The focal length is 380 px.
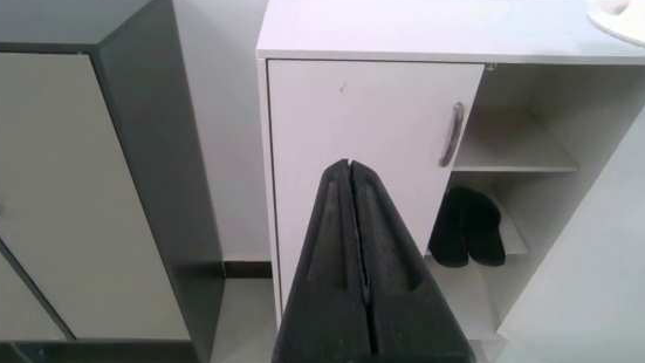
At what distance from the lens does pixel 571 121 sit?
646mm

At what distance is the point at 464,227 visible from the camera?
79.3cm

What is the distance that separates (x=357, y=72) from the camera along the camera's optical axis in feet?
1.431

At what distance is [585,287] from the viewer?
678mm

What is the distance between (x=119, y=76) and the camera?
18.30 inches

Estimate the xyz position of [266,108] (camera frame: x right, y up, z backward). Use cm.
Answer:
(-6.6, 8.5, -45.5)

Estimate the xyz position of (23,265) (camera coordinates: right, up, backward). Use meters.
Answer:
(-0.504, -0.142, -0.650)

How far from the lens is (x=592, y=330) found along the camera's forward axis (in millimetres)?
719

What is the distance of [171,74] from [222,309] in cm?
65.5

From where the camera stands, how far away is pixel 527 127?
724 mm

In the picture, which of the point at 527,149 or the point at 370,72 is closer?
the point at 370,72

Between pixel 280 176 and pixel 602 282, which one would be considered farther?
pixel 602 282

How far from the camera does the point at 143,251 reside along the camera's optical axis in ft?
2.039

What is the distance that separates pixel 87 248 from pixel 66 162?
179mm

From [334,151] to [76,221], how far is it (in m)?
0.403

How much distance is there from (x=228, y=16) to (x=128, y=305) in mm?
556

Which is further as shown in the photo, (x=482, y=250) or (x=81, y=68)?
(x=482, y=250)

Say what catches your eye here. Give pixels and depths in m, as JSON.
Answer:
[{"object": "white panel", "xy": [601, 266], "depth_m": 0.641}]
